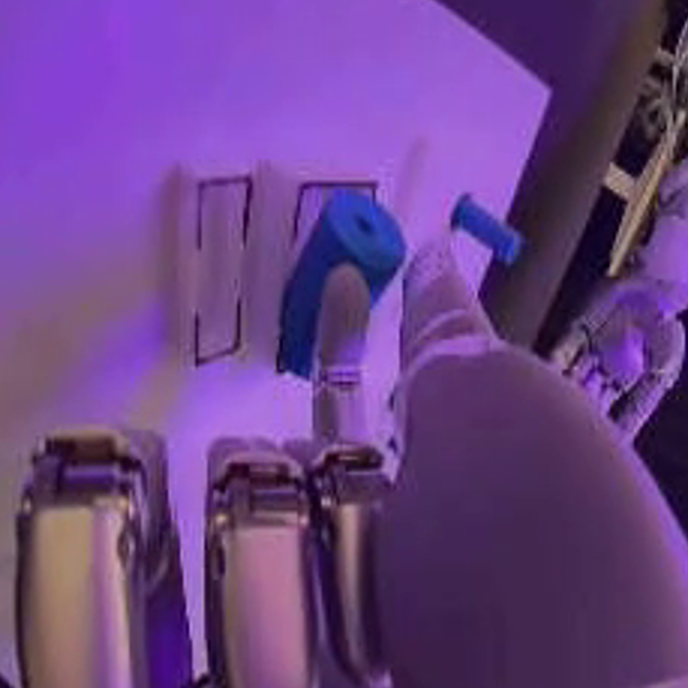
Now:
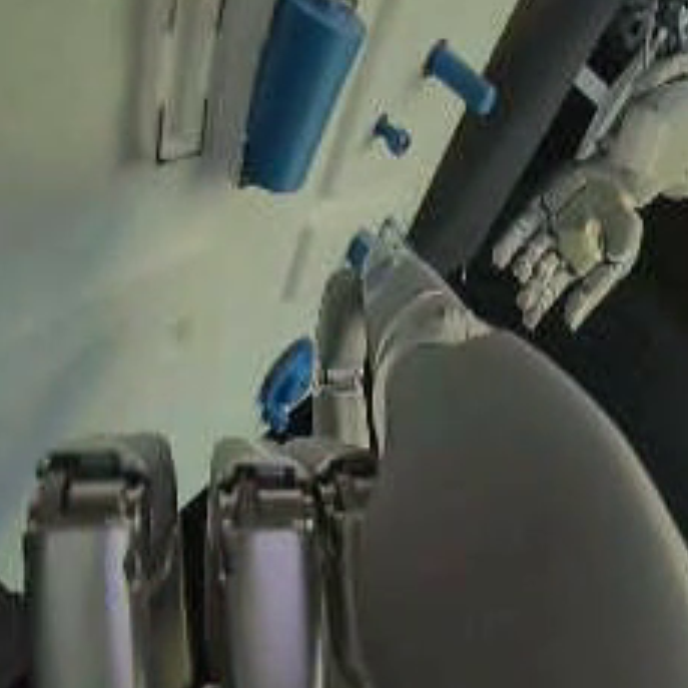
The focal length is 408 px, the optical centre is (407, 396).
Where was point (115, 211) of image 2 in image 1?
[161, 409]
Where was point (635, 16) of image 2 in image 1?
[652, 104]
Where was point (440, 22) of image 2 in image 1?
[461, 178]
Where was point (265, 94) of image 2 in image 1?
[294, 296]
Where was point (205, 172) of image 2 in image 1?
[243, 367]
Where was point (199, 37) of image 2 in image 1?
[227, 248]
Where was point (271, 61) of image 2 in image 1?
[296, 265]
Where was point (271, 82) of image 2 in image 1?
[298, 285]
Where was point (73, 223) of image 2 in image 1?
[121, 423]
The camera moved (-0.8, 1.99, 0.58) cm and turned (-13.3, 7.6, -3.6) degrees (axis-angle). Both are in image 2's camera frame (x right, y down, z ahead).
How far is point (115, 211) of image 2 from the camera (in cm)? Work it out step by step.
Match in image 1: (161, 409)
Lens distortion: too large to triangulate
Depth by eye ≈ 12.0 cm
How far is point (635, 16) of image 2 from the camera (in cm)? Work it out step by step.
Match in image 1: (652, 104)
Lens distortion: too large to triangulate
Depth by eye ≈ 110.9 cm
